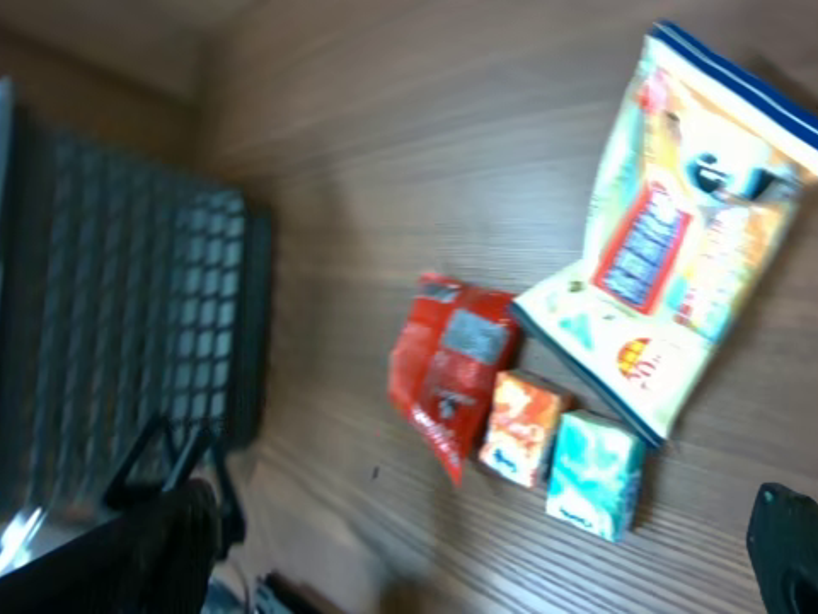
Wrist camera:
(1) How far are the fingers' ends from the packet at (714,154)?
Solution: 10.8 inches
